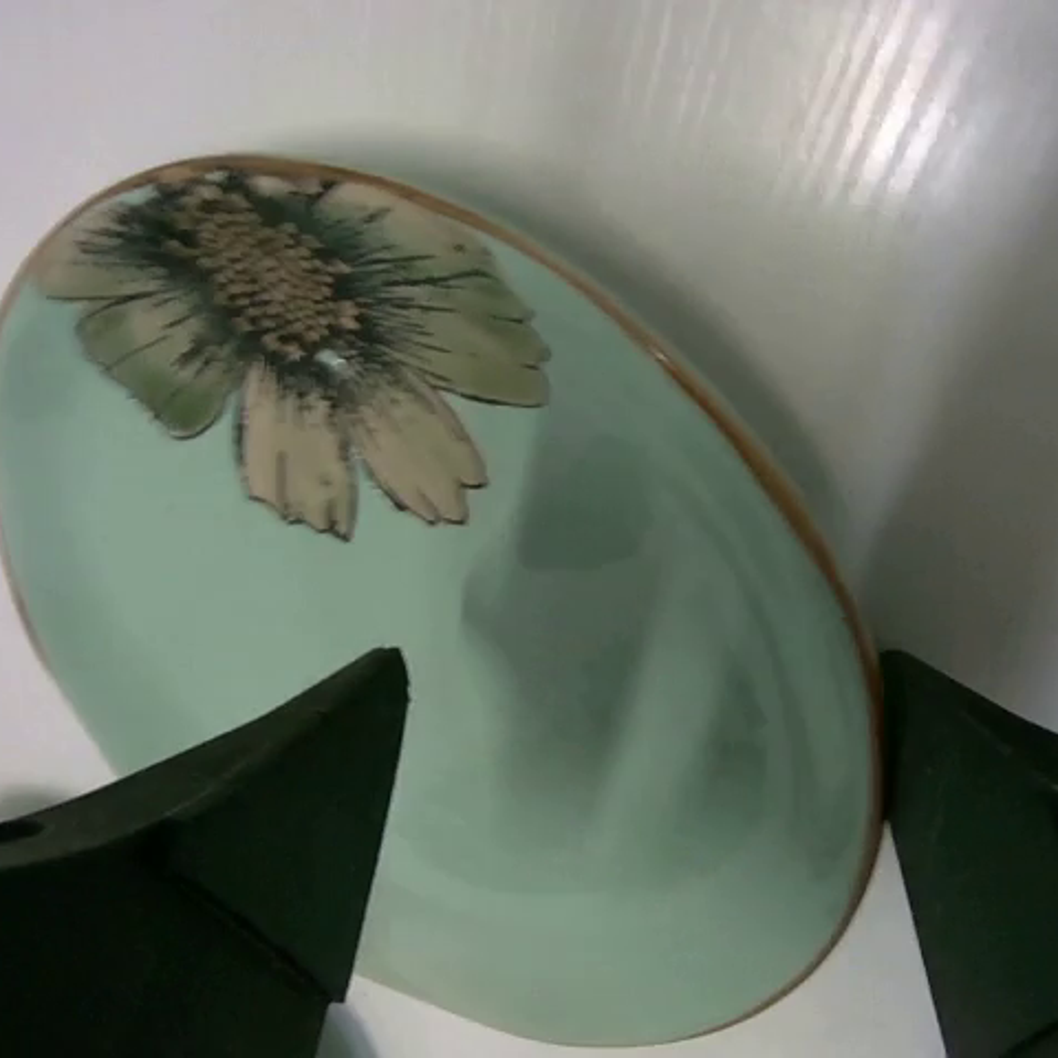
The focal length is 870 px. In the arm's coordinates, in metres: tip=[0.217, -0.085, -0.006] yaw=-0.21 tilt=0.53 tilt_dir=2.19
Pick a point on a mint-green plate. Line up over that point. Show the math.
Mint-green plate: at (571, 552)
Going straight down, the gripper lands at: (639, 662)
Gap right in the image ≈ -0.011 m
Gap up in the image ≈ 0.020 m
Image right, in the arm's axes = (cos(yaw), sin(yaw)) = (cos(-0.21), sin(-0.21)) = (0.978, -0.208)
Image up, in the arm's axes = (-sin(yaw), cos(yaw)) = (0.208, 0.978)
Move = gap right · image right + gap up · image up = -0.011 · (0.978, -0.208) + 0.020 · (0.208, 0.978) = (-0.007, 0.022) m
New position = tip + move = (0.217, -0.085) + (-0.007, 0.022) = (0.210, -0.063) m
Length of the move = √((-0.007)² + 0.022²) = 0.023 m
Lined up already (within 0.02 m)? 0.023 ≥ 0.02, so no
